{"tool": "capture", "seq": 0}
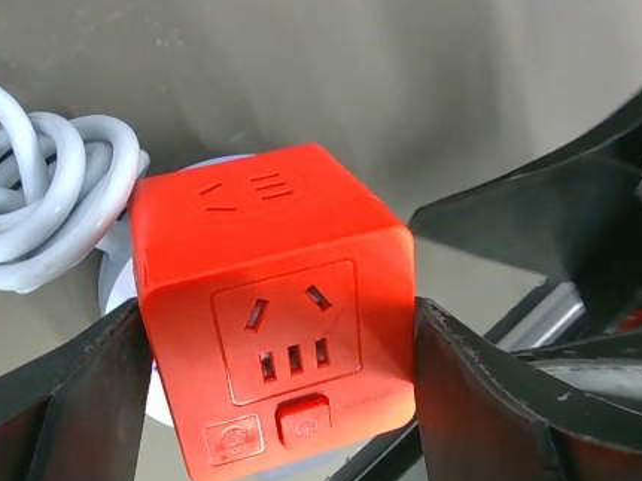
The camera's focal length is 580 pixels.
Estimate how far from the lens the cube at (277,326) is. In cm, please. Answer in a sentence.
The image puts the cube at (277,326) at a depth of 12.3 cm.
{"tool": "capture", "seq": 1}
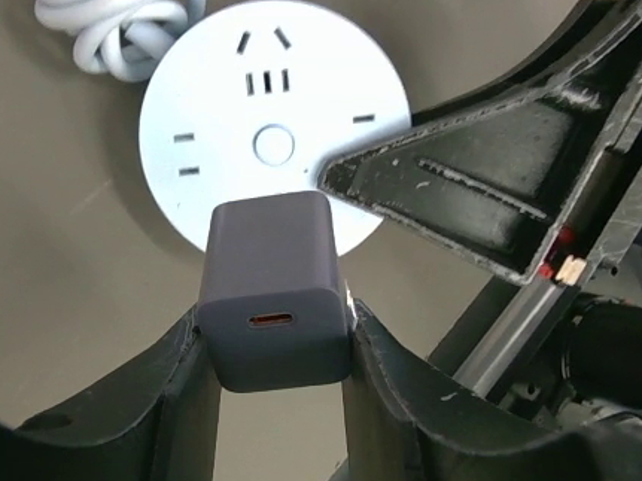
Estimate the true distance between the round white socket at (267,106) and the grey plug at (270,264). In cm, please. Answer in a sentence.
Measured point to point, the round white socket at (267,106) and the grey plug at (270,264) are 11.2 cm apart.
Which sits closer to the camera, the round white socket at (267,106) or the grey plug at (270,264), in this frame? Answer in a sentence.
Looking at the round white socket at (267,106) and the grey plug at (270,264), what sits nearer the lens is the grey plug.
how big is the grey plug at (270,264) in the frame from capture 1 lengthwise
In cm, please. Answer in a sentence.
The estimated length of the grey plug at (270,264) in the frame from capture 1 is 4.2 cm.
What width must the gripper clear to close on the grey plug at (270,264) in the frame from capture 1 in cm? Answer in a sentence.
Width-wise, the grey plug at (270,264) in the frame from capture 1 comes in at 2.8 cm.
